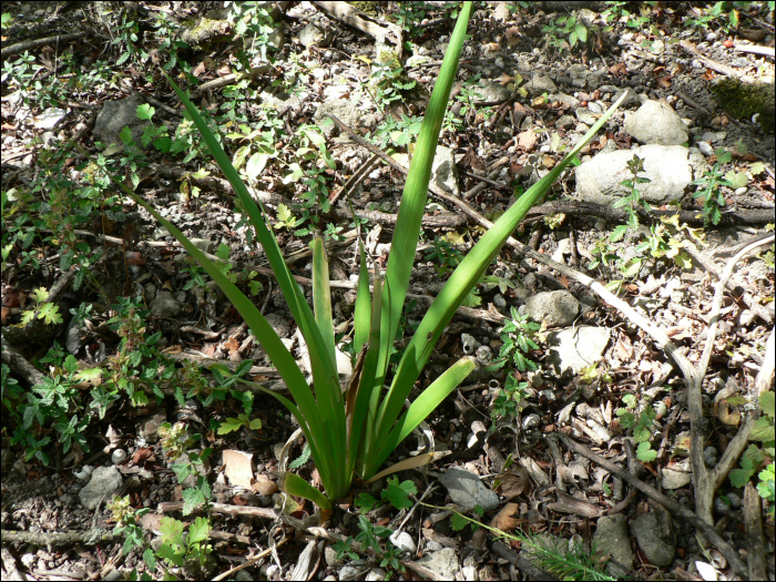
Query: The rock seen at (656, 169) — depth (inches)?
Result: 27.5
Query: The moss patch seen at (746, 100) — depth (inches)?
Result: 30.3
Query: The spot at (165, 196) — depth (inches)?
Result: 28.1
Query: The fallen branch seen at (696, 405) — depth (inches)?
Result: 22.0
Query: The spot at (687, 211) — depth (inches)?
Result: 26.9
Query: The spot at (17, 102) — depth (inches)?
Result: 30.6
